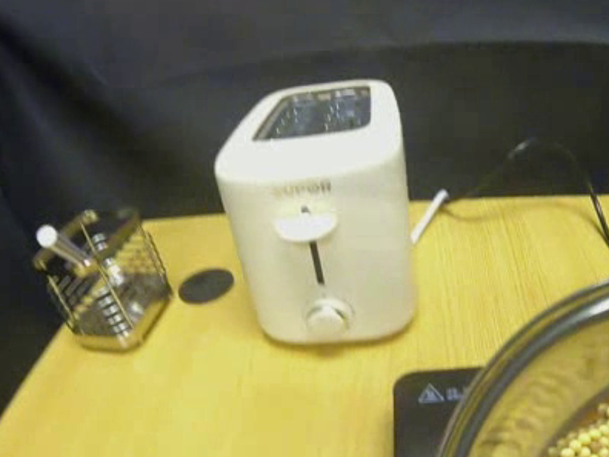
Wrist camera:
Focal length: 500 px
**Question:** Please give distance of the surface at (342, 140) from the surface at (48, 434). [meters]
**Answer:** 0.299 meters

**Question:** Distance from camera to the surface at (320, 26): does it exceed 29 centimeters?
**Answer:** yes

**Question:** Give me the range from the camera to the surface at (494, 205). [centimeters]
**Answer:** 49.5 centimeters

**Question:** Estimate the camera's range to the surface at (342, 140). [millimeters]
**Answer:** 282 millimeters

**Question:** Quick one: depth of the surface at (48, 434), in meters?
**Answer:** 0.285 meters

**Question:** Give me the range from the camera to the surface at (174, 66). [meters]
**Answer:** 0.523 meters

